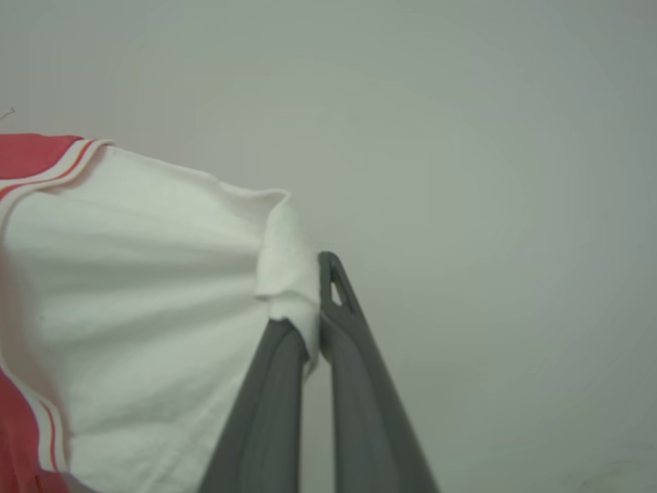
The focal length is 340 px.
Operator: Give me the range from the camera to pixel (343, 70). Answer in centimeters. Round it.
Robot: about 24 cm
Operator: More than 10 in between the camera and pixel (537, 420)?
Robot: yep
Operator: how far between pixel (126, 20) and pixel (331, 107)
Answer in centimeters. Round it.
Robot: about 16 cm
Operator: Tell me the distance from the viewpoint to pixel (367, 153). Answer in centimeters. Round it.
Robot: about 26 cm
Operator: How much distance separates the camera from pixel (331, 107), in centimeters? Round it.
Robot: about 25 cm
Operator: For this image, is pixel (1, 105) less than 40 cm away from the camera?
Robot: yep
